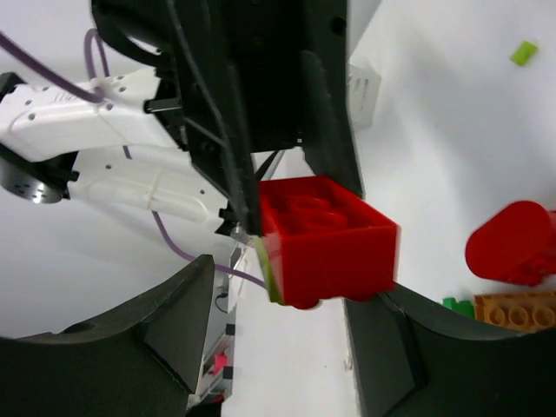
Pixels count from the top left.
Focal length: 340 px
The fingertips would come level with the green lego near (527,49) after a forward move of 18.7 centimetres.
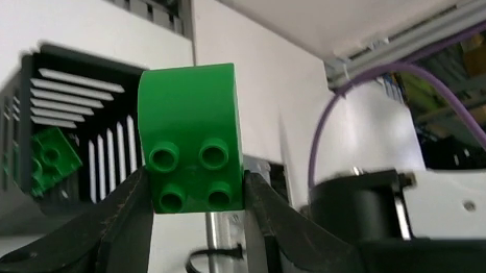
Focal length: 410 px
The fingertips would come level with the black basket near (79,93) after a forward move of 9.3 centimetres.
